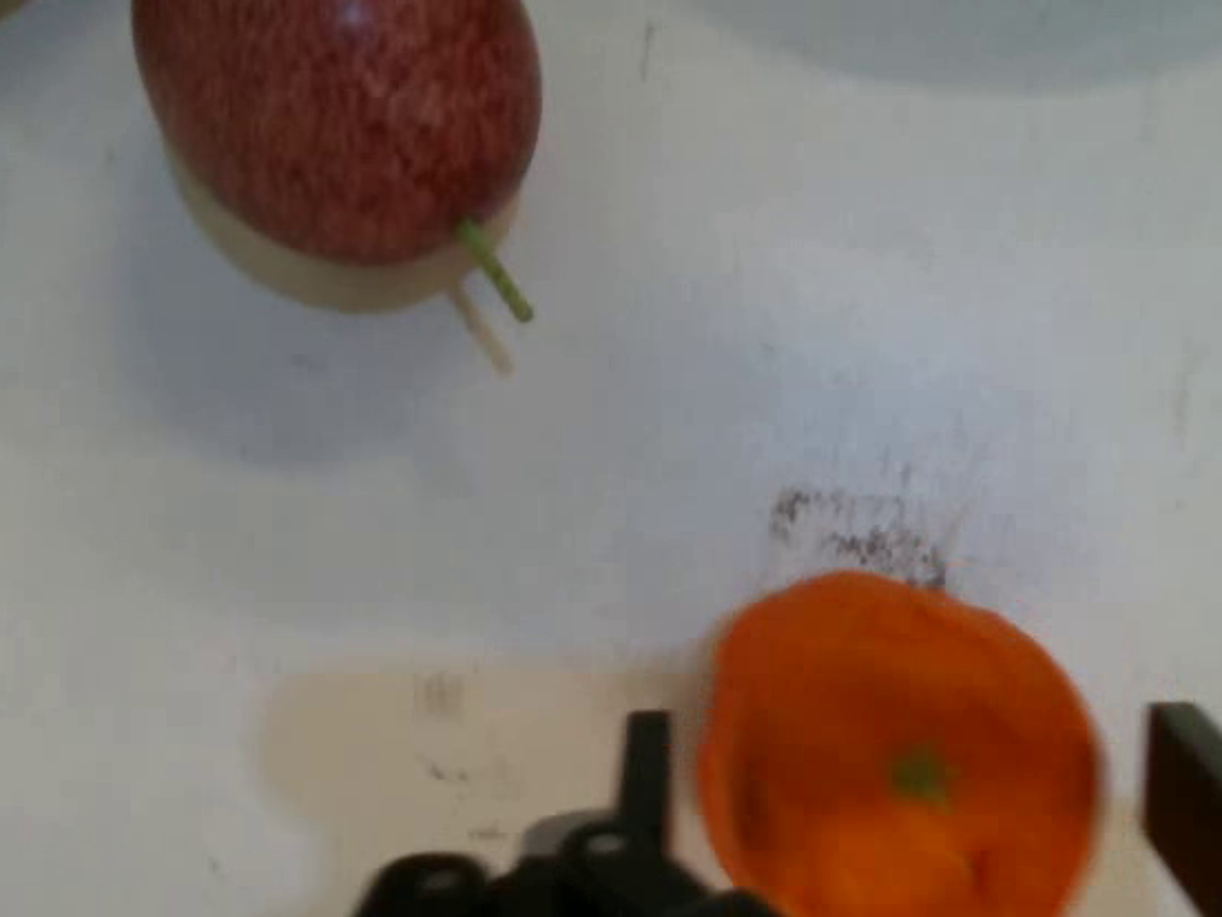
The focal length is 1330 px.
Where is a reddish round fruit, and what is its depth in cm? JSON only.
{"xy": [359, 127], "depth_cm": 19.6}
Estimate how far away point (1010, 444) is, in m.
0.24
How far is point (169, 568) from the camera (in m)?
0.24
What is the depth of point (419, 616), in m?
0.24
